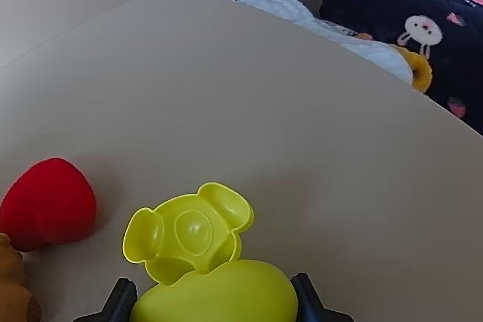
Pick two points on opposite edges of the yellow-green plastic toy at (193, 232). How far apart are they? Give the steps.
Real size ≈ 4.5 cm
Edges: (127, 259), (252, 210)
Apparent size = √((252 - 127)² + (259 - 210)²) = 134 px
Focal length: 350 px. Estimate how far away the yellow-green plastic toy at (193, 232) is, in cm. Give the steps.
Depth = focal length · real size / apparent size = 350 · 4.5 / 134 = 11.8 cm
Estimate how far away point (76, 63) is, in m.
0.24
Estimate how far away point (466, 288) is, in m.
0.11
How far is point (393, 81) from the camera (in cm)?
19.0
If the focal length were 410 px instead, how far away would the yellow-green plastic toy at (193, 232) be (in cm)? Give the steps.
Depth = focal length · real size / apparent size = 410 · 4.5 / 134 = 13.8 cm
